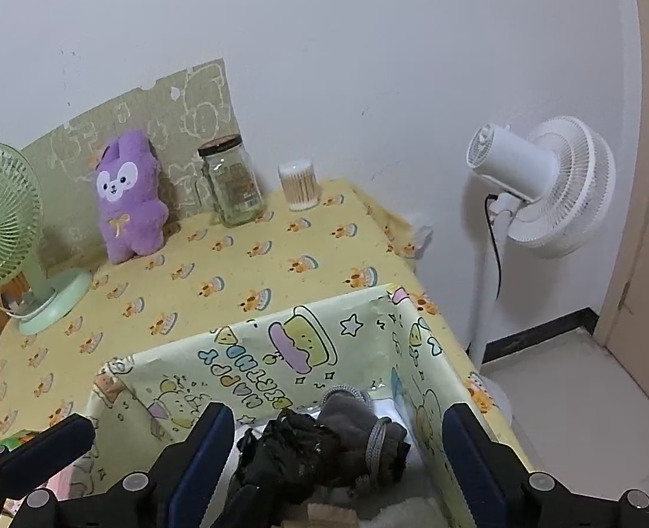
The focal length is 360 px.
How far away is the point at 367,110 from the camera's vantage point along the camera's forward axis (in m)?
0.646

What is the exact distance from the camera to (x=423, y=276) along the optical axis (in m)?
0.864

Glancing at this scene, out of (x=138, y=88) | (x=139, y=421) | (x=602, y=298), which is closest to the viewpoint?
(x=139, y=421)

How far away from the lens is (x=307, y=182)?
0.571 m

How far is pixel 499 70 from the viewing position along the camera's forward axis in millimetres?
630

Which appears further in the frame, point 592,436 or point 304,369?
point 592,436

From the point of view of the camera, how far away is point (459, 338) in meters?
0.993

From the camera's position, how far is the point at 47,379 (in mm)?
348

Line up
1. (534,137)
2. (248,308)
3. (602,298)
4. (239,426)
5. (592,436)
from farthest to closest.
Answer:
(602,298), (592,436), (534,137), (248,308), (239,426)

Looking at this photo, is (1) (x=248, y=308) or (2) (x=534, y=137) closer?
(1) (x=248, y=308)

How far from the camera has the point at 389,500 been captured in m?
0.170

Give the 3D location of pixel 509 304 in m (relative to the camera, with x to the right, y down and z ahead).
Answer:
(0.551, 0.108, 0.979)

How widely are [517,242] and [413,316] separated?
1.798ft

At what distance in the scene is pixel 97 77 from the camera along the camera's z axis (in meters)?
0.507

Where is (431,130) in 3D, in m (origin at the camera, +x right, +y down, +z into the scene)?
(0.212, -0.279, 0.684)

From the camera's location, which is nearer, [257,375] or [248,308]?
[257,375]

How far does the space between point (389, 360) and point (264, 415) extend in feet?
0.302

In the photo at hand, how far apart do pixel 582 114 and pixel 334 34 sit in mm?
640

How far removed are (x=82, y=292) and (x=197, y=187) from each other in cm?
28.9

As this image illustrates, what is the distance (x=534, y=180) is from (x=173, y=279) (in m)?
0.611

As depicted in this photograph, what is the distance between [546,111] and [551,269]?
1.602 ft

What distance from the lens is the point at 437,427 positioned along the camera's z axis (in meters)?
0.153

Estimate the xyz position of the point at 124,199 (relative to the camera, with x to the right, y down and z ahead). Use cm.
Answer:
(-33.3, -11.8, 53.7)
